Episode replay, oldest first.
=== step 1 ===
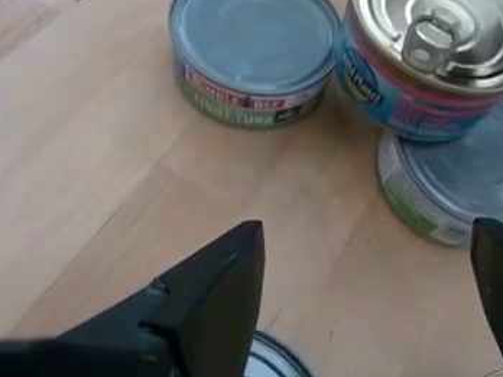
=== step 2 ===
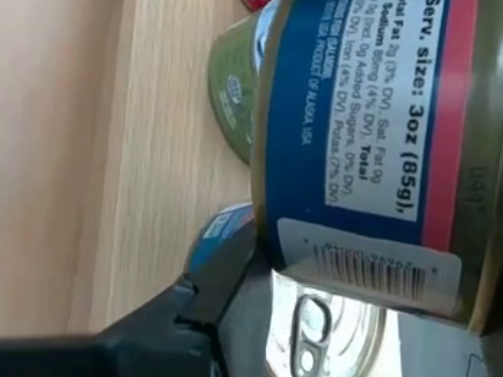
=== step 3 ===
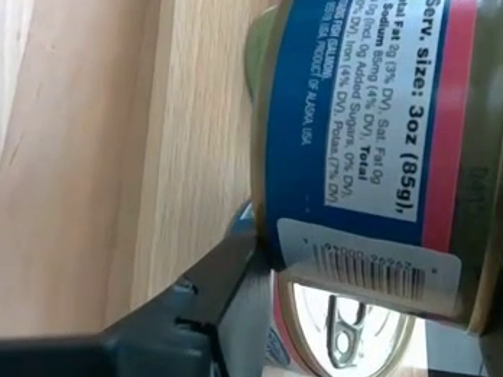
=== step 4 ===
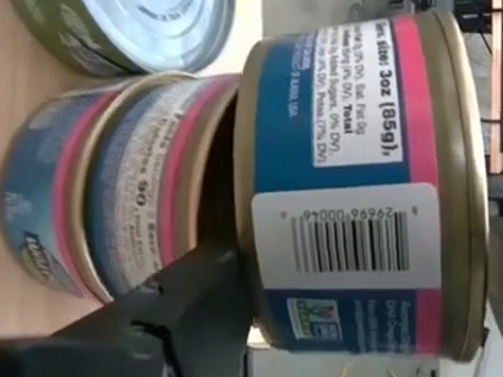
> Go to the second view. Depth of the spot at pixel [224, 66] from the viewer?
20.9 centimetres
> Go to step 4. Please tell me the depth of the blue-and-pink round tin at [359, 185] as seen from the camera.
8.7 centimetres
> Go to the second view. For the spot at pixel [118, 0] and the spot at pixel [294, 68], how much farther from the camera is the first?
16.4 centimetres
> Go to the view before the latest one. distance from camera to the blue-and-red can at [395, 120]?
7.3 centimetres
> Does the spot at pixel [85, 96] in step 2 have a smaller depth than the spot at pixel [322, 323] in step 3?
no
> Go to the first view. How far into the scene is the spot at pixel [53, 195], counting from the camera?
21.4 centimetres
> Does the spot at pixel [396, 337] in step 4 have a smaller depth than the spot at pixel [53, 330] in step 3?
yes
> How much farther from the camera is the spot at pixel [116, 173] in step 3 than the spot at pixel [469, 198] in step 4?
13.4 centimetres
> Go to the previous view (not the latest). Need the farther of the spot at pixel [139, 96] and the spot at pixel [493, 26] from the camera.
the spot at pixel [139, 96]
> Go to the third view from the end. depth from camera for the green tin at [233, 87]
20.6 centimetres
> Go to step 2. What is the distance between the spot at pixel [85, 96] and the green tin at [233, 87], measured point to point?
7.0 centimetres
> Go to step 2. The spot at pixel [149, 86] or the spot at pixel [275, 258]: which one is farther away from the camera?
the spot at pixel [149, 86]
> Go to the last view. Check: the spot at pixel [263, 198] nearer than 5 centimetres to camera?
no
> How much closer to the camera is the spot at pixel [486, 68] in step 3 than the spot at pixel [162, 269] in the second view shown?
12.2 centimetres
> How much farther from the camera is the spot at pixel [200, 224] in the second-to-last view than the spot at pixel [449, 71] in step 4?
10.2 centimetres
